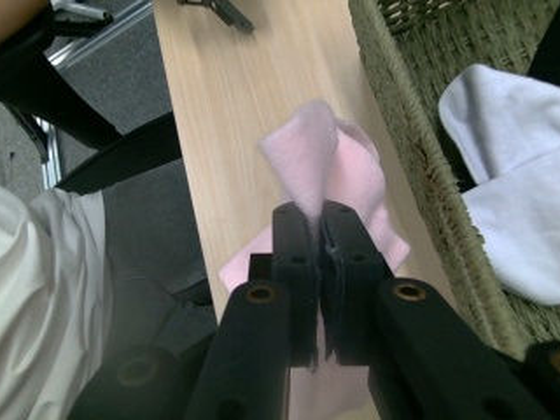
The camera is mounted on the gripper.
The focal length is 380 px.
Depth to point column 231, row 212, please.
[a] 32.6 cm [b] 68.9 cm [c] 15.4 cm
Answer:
a
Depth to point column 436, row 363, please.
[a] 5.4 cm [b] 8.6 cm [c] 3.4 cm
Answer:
a
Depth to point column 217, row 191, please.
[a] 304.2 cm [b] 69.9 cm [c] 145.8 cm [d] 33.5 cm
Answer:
d
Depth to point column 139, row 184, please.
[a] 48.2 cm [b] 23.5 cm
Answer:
a
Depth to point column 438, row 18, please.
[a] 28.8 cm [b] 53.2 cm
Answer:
a
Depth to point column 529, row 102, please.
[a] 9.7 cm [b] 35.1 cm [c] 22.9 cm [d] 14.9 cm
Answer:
c
